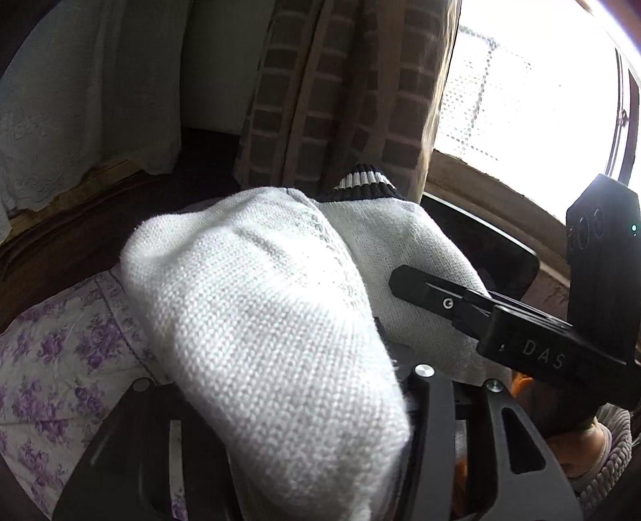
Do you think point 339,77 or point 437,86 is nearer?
point 437,86

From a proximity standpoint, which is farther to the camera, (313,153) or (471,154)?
(471,154)

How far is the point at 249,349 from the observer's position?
0.065 m

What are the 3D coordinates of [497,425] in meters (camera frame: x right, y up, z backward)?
(0.054, -0.048, -0.047)

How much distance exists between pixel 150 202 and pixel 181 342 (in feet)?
1.733

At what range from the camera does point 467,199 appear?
415 millimetres

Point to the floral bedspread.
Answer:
(60, 361)

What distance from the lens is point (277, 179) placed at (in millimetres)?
323

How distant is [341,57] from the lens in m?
0.226

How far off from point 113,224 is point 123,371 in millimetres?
356

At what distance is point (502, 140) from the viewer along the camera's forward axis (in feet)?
1.302

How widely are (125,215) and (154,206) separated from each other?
72 millimetres

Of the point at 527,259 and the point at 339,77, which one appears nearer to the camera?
the point at 339,77

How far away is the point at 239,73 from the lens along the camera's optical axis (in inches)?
14.91

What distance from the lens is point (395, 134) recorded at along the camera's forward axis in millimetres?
245

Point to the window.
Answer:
(533,100)

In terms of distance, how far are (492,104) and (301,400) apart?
0.657 meters

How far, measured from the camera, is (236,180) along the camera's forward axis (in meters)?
0.430

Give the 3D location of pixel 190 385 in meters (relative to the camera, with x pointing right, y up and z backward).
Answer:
(-0.036, -0.034, -0.057)
